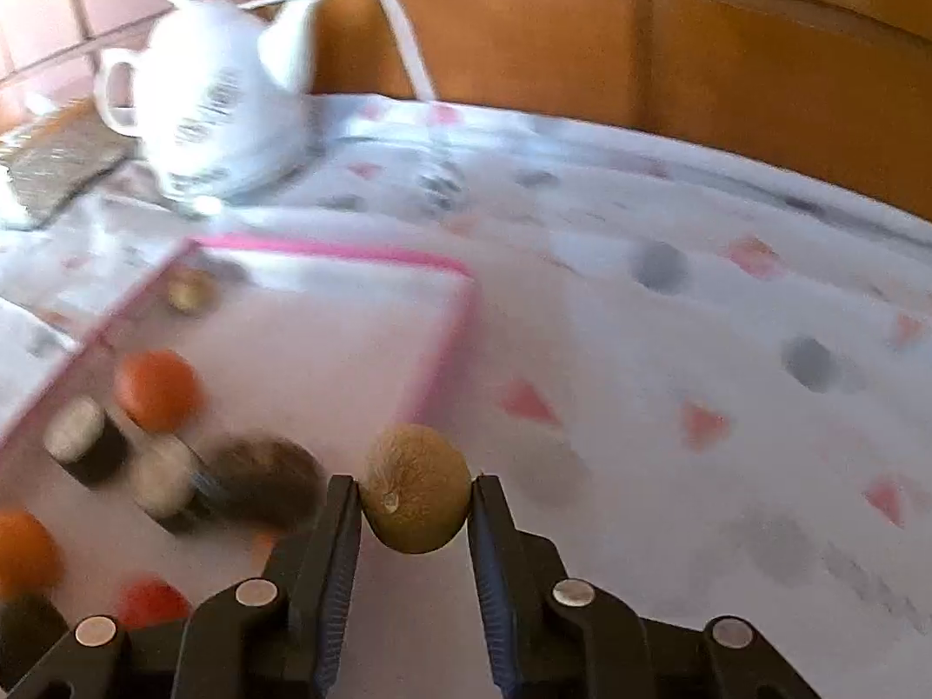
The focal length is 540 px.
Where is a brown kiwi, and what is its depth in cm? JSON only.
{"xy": [416, 489], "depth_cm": 10.7}
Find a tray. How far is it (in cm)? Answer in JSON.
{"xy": [445, 339], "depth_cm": 22.2}
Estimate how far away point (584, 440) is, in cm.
21.2
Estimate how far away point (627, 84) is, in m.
0.36
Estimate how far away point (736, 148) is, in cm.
34.1
